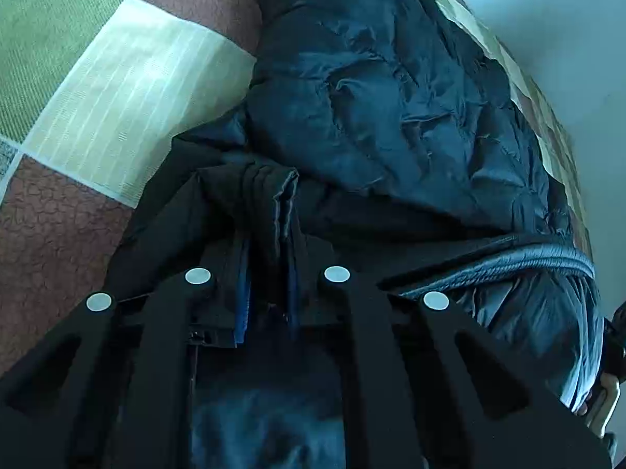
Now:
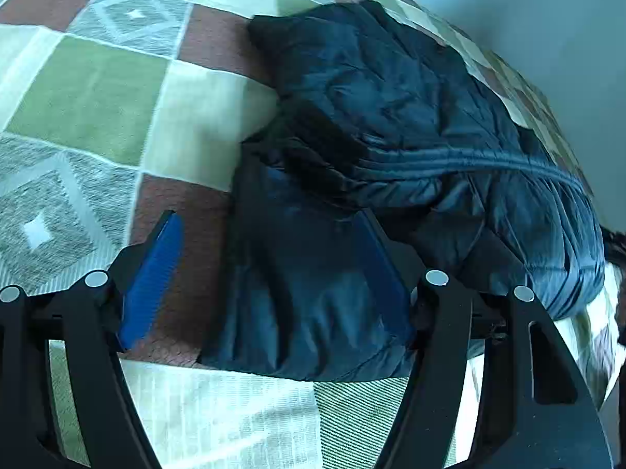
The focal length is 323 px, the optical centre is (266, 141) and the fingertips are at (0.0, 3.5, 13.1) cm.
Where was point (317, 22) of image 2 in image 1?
out of view
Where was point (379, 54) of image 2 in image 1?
[418, 49]
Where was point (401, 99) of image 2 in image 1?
[433, 117]
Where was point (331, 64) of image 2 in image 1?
[348, 45]
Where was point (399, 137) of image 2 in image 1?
[416, 174]
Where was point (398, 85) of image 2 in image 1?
[434, 96]
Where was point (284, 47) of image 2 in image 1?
[287, 6]
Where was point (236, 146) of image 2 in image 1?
[166, 140]
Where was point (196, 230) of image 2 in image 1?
[71, 255]
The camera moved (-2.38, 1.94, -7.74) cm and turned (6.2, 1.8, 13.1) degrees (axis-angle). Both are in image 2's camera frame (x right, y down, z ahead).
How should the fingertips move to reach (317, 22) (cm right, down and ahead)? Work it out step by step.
In image 1: out of view, so can't triangulate
Estimated depth: about 28.0 cm
Right of the camera: about 4.7 cm
Down from the camera: about -11.0 cm
Offset = (right, down, depth) - fingertips = (4.7, -11.0, 28.0) - (0.0, 3.5, 13.1) = (4.7, -14.5, 14.9) cm
Between the fingers? no
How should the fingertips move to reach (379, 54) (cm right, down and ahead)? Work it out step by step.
In image 1: (418, 49)
Lens distortion: too large to triangulate
Estimated depth: about 29.7 cm
Right of the camera: about 11.2 cm
Down from the camera: about -8.6 cm
Offset = (right, down, depth) - fingertips = (11.2, -8.6, 29.7) - (0.0, 3.5, 13.1) = (11.2, -12.1, 16.6) cm
Between the fingers? no
